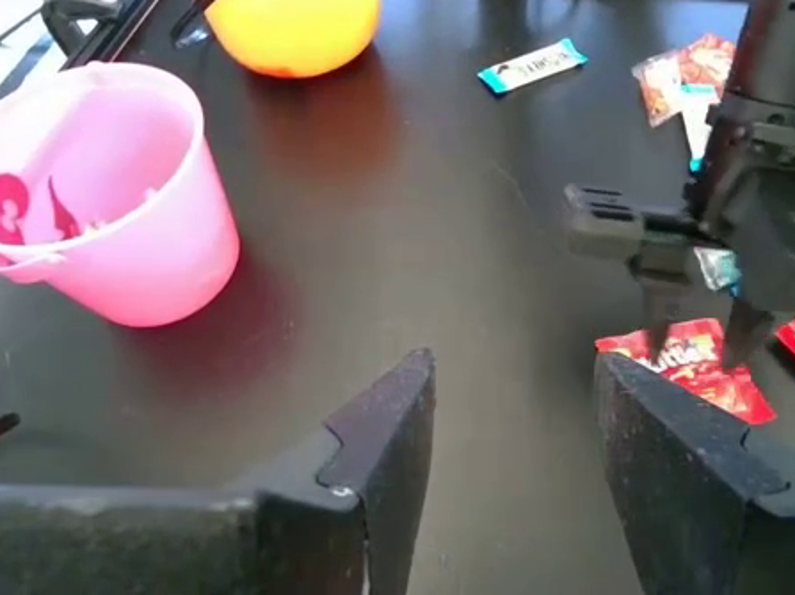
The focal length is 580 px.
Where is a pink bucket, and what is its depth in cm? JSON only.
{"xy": [84, 203], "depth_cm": 40.7}
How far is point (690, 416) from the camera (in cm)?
7.6
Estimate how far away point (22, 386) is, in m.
0.37
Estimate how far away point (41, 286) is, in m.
0.41
